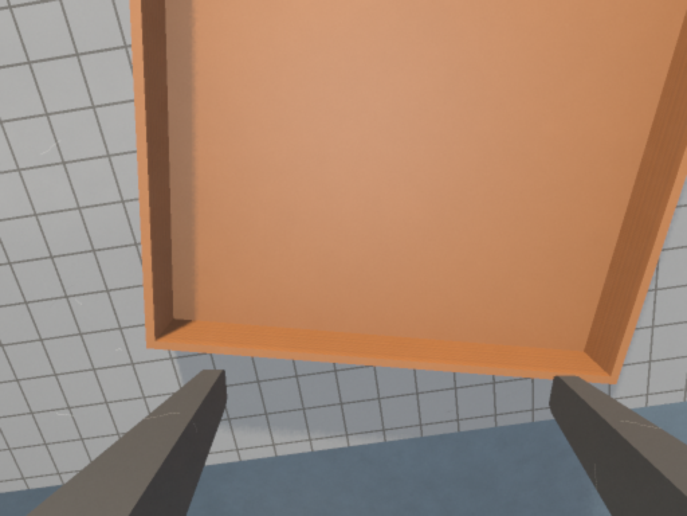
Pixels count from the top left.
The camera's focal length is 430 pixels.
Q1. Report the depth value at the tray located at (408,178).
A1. 22.6 cm

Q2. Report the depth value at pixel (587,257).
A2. 24.1 cm

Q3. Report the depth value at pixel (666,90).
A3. 21.2 cm

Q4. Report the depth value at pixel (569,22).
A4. 20.5 cm

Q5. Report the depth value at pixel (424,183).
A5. 22.7 cm

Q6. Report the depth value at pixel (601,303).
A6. 24.7 cm

